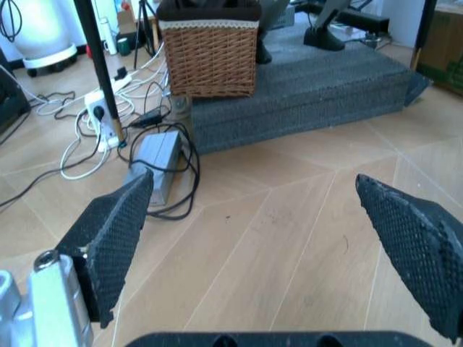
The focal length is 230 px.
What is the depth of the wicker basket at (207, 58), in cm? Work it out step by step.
Physical span ≈ 28.7 cm
Edge pixels: (166, 58), (255, 58)
Span in pixels = 255 - 166 = 89 px
Distance = focal length · physical span / span in pixels = 230 · 28.7 / 89 = 74.2 cm
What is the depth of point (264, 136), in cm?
84.0
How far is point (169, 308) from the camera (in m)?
0.489
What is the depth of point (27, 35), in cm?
173.4
